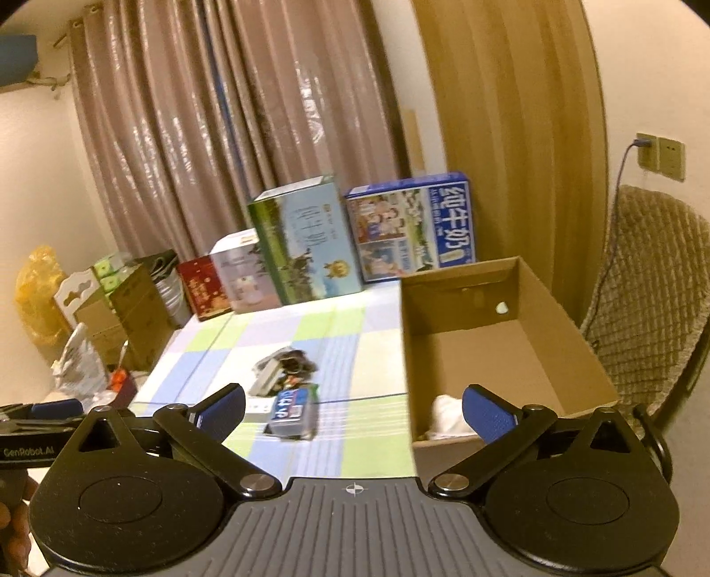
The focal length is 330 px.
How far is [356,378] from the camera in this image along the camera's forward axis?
0.553 meters

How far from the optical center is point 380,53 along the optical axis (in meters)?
1.201

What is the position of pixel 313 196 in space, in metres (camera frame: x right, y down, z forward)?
(-0.084, -0.233, 0.671)

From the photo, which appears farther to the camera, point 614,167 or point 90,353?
point 90,353

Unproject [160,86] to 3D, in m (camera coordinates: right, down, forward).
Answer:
(-1.024, -1.171, 1.244)

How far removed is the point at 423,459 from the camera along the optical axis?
27.1cm

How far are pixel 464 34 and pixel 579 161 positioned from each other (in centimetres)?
45.3

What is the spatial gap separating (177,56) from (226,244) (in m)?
1.378

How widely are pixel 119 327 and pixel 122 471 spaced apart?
142.9 centimetres

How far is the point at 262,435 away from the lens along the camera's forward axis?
48.3 cm

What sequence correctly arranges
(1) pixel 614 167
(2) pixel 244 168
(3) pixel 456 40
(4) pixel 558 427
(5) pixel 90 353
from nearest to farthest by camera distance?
(4) pixel 558 427
(3) pixel 456 40
(1) pixel 614 167
(5) pixel 90 353
(2) pixel 244 168

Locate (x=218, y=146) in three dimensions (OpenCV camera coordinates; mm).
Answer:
(-682, -816, 1442)

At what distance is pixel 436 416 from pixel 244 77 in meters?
1.648

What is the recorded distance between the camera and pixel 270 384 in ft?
1.711

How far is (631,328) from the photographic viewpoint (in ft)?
2.051

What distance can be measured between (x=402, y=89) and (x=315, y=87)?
0.465m

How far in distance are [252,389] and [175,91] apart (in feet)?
5.444

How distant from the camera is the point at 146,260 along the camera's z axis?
1.657m

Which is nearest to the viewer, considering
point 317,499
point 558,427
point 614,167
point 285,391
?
point 317,499

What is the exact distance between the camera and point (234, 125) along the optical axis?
136.2 centimetres

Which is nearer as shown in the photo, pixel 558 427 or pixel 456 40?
pixel 558 427

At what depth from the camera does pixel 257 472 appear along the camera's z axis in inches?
2.38

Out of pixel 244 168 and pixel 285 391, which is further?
pixel 244 168
